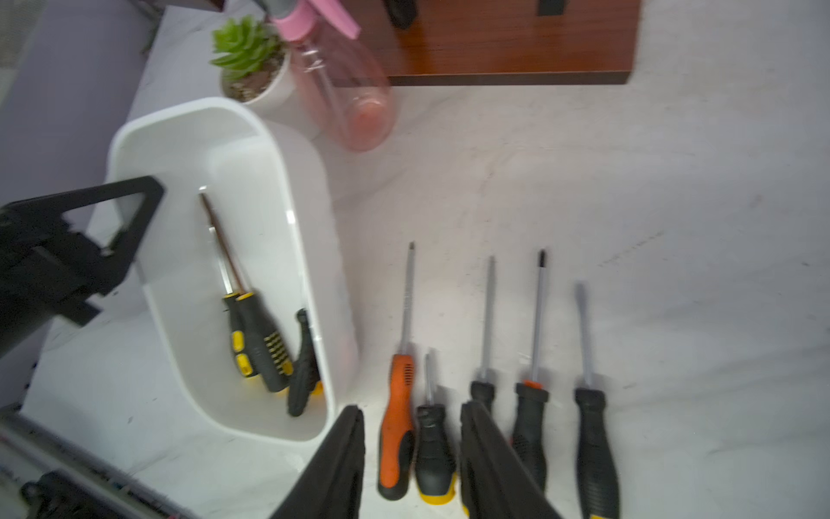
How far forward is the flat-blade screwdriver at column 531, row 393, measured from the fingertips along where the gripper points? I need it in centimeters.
8.8 cm
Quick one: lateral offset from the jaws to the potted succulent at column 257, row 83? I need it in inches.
6.3 in left
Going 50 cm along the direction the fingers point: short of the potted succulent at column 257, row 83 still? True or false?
False
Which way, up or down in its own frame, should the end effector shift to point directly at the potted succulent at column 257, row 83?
Up
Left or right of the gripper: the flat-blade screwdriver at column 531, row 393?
Right
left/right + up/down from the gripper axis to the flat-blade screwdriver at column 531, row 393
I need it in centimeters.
8.9 cm right; 9.4 cm down
